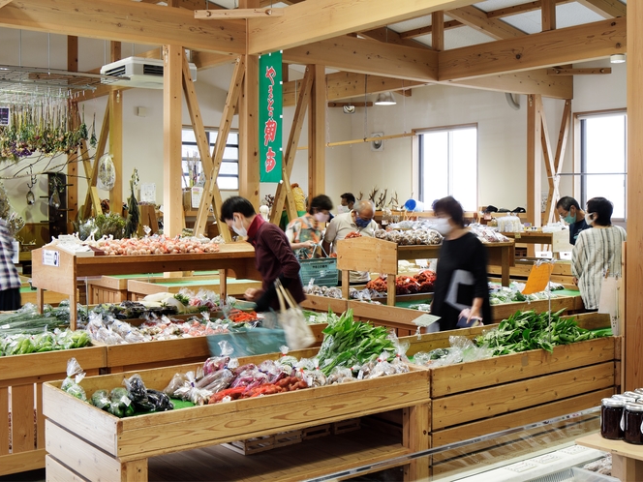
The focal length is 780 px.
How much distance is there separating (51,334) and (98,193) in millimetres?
9638

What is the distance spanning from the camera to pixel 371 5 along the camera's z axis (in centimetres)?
713

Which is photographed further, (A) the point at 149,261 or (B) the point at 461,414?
(A) the point at 149,261

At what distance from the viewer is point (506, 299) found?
7149 mm

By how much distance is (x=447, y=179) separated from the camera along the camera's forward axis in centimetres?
1702

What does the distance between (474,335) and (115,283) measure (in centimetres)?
447

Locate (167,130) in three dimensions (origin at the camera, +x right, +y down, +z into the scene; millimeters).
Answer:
(-1716, -1232, 8562)

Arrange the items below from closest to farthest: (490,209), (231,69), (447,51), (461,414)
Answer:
1. (461,414)
2. (447,51)
3. (490,209)
4. (231,69)

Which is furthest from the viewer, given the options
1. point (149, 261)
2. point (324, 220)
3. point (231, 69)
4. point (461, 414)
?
point (231, 69)

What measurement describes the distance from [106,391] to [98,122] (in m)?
12.0

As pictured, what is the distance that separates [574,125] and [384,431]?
1135cm

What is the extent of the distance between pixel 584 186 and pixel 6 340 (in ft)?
39.1

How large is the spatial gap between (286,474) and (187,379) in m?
0.69

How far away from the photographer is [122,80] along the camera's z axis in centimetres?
884

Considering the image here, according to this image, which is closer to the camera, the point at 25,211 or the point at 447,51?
the point at 447,51

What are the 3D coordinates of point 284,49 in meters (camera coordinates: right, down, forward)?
(-0.44, -2.25, 9.14)

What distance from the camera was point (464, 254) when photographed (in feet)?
16.0

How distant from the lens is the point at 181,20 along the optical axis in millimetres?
8414

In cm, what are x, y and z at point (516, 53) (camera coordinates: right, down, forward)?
(257, -247, 1033)

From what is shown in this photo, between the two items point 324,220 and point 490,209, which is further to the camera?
point 490,209

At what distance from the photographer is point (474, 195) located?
54.0 ft

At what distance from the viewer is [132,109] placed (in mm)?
15367

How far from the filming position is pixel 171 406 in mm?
3541
